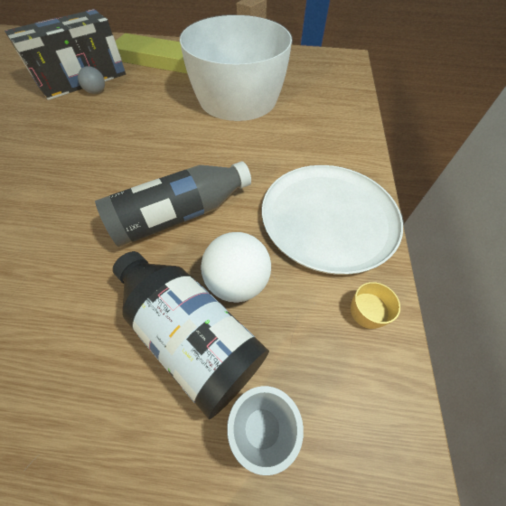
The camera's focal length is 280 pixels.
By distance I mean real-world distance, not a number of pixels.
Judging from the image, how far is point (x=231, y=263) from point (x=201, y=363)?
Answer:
82 mm
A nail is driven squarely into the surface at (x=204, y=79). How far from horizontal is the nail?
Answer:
6°
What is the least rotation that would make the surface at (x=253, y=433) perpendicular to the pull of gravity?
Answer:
0°
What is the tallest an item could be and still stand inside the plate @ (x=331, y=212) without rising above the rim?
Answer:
9 mm
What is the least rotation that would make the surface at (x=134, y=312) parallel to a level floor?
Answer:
46°
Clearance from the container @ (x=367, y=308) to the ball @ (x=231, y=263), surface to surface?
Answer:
82 mm
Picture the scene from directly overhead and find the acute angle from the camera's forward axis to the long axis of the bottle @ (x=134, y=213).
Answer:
60°
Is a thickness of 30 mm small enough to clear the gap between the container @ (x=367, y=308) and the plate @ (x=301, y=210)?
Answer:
No
